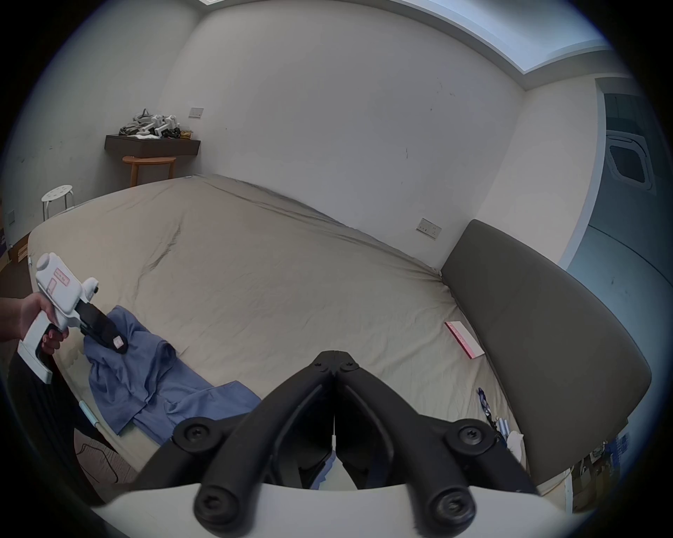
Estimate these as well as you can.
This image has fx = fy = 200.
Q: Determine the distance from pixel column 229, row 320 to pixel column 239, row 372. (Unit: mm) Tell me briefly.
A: The straight-line distance between pixel column 229, row 320 and pixel column 239, row 372 is 132 mm.
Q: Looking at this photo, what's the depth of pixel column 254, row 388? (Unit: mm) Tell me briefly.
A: Seen from the camera, pixel column 254, row 388 lies at a depth of 299 mm.
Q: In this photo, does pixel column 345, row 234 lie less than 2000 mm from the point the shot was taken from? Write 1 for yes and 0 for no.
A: 1
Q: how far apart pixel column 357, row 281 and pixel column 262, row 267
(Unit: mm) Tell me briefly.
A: Pixel column 357, row 281 and pixel column 262, row 267 sit about 368 mm from each other.
